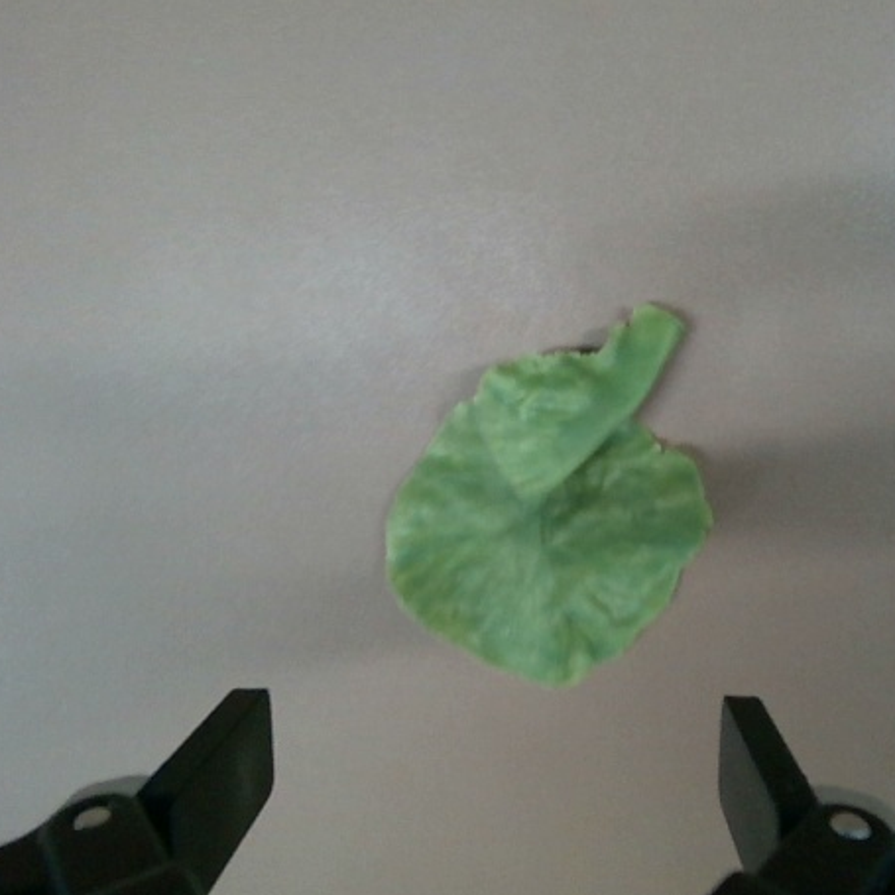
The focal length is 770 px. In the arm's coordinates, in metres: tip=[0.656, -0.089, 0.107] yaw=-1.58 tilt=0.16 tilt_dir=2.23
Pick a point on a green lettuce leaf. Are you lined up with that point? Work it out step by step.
Green lettuce leaf: pixel (545, 526)
Where the gripper would land: (554, 563)
Error right in the picture ≈ -0.003 m
Error up in the picture ≈ 0.014 m
Picture right, in the arm's axes = (cos(yaw), sin(yaw)) = (cos(-1.58), sin(-1.58)) = (-0.009, -1.000)
Picture up, in the arm's axes = (-sin(yaw), cos(yaw)) = (1.000, -0.009)
Move = error right · picture right + error up · picture up = -0.003 · (-0.009, -1.000) + 0.014 · (1.000, -0.009) = (0.014, 0.003) m
New position = tip + move = (0.656, -0.089) + (0.014, 0.003) = (0.670, -0.086) m
Distance to move = √(0.014² + 0.003²) = 0.014 m
Lined up (within 0.02 m)? 0.014 < 0.02, so yes
